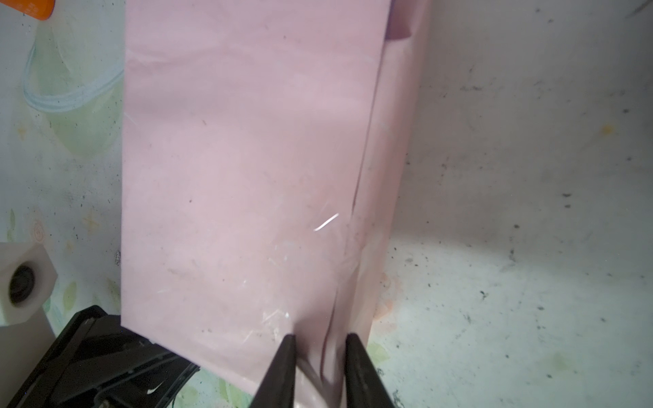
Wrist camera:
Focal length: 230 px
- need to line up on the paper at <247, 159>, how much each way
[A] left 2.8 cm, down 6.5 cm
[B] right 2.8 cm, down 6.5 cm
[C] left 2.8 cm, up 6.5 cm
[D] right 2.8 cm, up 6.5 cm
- [C]
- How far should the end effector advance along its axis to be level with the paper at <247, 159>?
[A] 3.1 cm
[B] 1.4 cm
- [A]
